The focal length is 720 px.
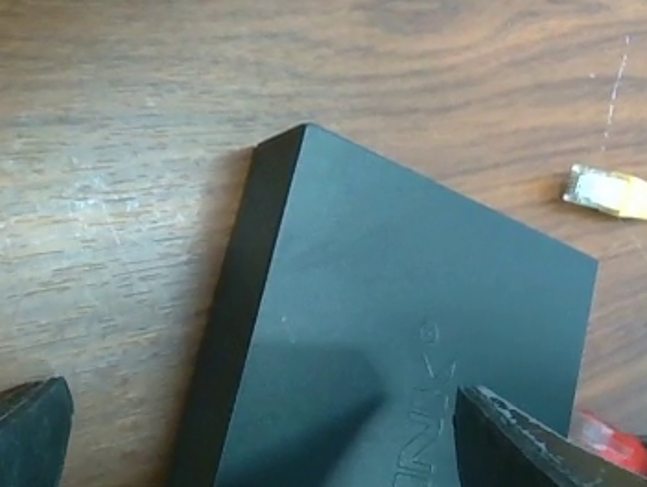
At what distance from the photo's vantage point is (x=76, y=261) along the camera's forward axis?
0.154 m

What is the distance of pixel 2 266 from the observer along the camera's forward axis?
0.478 ft

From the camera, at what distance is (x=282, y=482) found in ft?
0.483

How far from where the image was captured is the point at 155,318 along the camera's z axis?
0.162m

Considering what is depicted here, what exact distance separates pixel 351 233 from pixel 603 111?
0.433 feet

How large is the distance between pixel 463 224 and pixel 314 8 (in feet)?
0.225

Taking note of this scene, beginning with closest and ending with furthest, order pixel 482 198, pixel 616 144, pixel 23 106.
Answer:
pixel 23 106, pixel 482 198, pixel 616 144

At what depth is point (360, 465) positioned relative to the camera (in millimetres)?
157

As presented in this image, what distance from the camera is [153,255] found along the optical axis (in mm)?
163

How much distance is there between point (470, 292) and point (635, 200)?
0.299 feet

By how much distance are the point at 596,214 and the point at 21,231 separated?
181 millimetres

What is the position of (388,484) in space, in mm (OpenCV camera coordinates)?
(15, 55, 161)

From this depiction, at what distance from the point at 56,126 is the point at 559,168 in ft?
0.512

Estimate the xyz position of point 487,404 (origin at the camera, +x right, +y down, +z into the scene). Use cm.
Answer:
(2.9, 2.9, 12.9)

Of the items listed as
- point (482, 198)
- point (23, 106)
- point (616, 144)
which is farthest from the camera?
point (616, 144)

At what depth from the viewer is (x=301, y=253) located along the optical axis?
0.154m

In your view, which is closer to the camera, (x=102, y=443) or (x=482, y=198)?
(x=102, y=443)

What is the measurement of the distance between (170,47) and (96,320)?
0.066m

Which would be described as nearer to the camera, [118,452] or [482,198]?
[118,452]

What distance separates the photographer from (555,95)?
237mm

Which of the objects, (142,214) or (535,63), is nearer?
(142,214)

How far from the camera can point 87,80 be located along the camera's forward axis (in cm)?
15.9

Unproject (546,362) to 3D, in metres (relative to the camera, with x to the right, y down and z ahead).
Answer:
(0.059, 0.032, 0.190)
